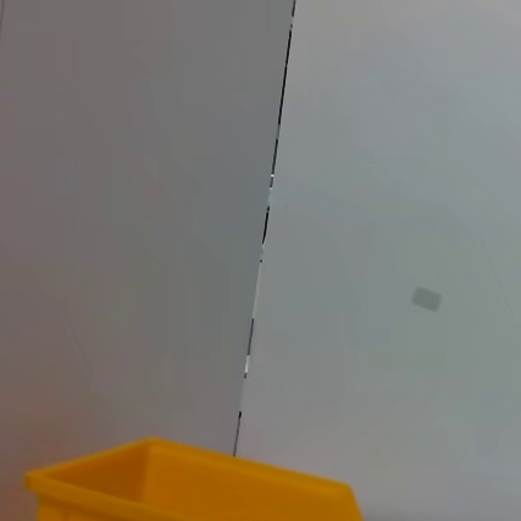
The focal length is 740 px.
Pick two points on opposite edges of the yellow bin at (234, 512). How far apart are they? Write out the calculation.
Real size ≈ 22.2 cm
Edge pixels: (38, 512), (359, 512)
Size in pixels = 359 - 38 = 321 px
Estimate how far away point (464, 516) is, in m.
0.82
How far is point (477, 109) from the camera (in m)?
0.81
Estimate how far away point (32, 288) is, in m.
0.54
